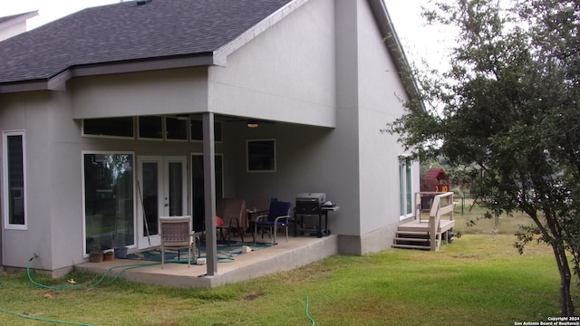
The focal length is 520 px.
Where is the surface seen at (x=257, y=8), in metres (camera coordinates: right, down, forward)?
(-0.64, -3.06, 10.21)

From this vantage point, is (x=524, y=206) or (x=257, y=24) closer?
(x=524, y=206)

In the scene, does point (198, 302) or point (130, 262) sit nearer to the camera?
point (198, 302)

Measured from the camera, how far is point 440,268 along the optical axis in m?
10.4

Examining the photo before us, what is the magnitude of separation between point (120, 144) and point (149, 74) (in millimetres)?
2181

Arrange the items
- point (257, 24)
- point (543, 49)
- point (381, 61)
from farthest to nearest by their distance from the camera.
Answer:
point (381, 61), point (257, 24), point (543, 49)

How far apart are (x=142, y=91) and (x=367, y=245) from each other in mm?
6980

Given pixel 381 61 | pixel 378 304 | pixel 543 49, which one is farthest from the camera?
pixel 381 61

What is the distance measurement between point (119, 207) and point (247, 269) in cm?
296

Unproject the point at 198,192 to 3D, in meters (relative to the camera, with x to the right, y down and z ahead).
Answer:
(-2.13, 0.68, 11.93)

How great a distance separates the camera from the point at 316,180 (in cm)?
1259

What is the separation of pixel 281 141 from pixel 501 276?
6023 millimetres

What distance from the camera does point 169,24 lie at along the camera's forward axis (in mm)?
10008

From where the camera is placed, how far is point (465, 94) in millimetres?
6387

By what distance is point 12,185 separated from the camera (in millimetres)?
8945

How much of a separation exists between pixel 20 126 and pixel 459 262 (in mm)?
9428

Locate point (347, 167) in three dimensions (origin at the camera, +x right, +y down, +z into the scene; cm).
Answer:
(138, 12, 1233)

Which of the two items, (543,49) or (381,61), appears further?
(381,61)

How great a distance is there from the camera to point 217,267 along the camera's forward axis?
8.41 metres

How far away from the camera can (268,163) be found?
42.8ft

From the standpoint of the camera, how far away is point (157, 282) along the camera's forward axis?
8086 millimetres

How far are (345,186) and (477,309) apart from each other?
564cm

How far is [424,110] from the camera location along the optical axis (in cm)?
687
